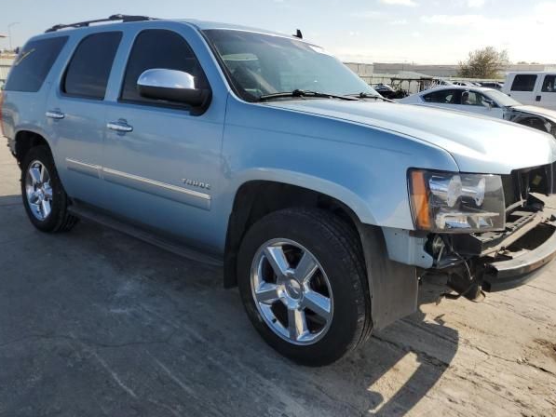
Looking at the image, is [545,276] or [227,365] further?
[545,276]

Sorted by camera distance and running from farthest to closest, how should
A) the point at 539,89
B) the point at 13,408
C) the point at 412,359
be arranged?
the point at 539,89 > the point at 412,359 > the point at 13,408

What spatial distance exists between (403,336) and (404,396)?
2.11 feet

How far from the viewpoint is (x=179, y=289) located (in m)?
3.75

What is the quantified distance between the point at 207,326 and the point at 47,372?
0.99 metres

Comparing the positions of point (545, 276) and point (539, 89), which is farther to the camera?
point (539, 89)

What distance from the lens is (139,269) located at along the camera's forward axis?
4127 mm

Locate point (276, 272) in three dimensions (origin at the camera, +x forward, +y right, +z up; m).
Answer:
(2.78, -0.01, -0.37)

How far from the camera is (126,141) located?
11.7ft

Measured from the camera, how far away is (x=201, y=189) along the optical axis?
3087 millimetres

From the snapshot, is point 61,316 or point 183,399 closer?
point 183,399

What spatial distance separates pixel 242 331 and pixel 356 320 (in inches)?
38.8

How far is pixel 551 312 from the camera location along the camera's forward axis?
3565 mm

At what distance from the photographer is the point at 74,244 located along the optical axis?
4.68 metres

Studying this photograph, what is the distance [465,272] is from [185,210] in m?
1.82

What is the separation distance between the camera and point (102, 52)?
4024 mm

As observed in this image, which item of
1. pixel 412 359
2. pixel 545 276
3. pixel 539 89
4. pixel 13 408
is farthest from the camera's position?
pixel 539 89

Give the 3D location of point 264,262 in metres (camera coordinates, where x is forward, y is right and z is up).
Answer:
(2.89, -0.08, -0.33)

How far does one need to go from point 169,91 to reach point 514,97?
1718 cm

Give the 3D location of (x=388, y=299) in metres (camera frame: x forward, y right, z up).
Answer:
(2.44, 0.56, -0.46)

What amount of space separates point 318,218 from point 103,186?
218 centimetres

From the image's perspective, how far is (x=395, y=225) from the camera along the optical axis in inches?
87.8

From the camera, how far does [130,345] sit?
9.66 feet
